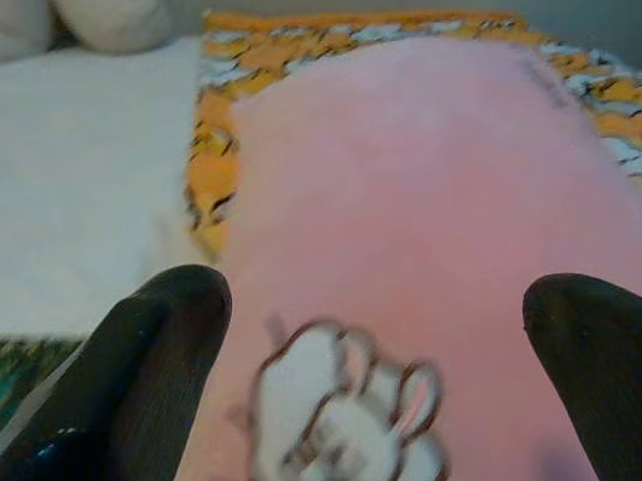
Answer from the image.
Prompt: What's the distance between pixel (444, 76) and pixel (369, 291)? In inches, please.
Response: 6.1 inches

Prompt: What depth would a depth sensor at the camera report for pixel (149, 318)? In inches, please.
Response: 2.9 inches

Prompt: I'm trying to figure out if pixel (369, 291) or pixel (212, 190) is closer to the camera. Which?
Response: Pixel (369, 291)

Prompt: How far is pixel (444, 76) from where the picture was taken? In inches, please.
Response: 10.9 inches

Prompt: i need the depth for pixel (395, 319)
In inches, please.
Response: 6.9 inches

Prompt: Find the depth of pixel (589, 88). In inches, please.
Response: 30.7 inches

